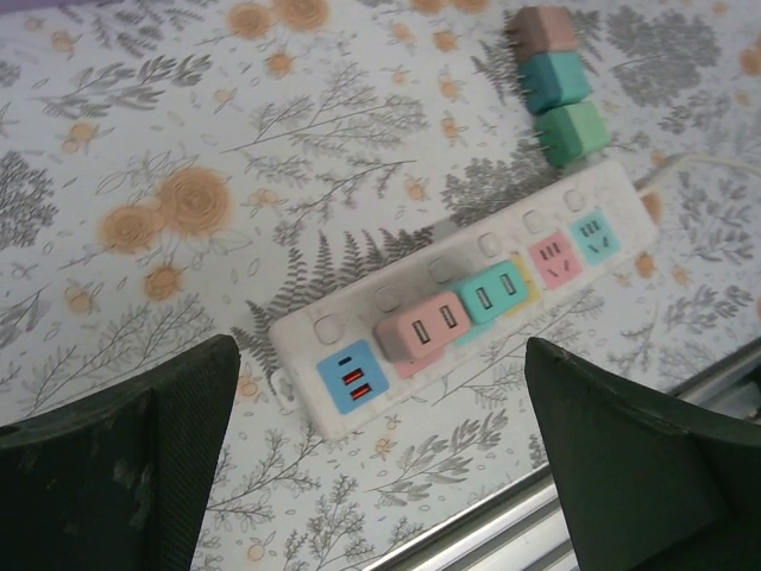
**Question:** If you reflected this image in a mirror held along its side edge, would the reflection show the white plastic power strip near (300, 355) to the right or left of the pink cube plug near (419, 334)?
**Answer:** right

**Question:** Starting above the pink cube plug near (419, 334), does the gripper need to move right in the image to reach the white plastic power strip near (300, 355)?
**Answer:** no

